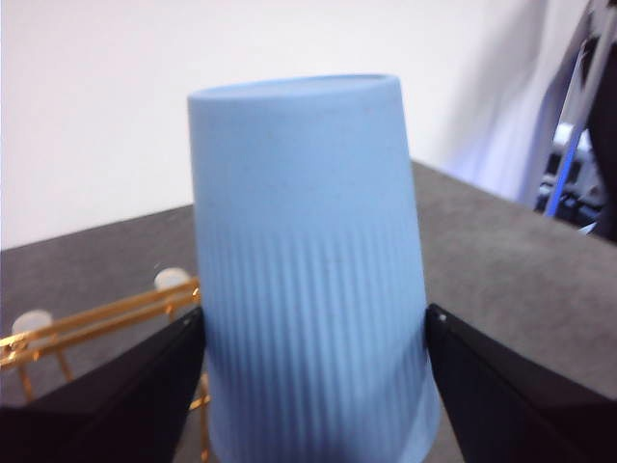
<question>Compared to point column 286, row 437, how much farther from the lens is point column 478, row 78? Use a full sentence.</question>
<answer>Along the viewing axis, point column 478, row 78 lies beyond point column 286, row 437 by 32.4 inches.</answer>
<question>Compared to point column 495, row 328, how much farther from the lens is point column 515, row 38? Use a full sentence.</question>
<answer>Along the viewing axis, point column 515, row 38 lies beyond point column 495, row 328 by 18.4 inches.</answer>
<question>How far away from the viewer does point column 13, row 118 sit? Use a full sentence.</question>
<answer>The camera is separated from point column 13, row 118 by 20.0 inches.</answer>
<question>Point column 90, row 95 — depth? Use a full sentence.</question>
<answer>From the lens, point column 90, row 95 is about 21.4 inches away.</answer>
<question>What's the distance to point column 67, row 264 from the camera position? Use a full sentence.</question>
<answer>Relative to the camera, point column 67, row 264 sits at a depth of 21.4 inches.</answer>
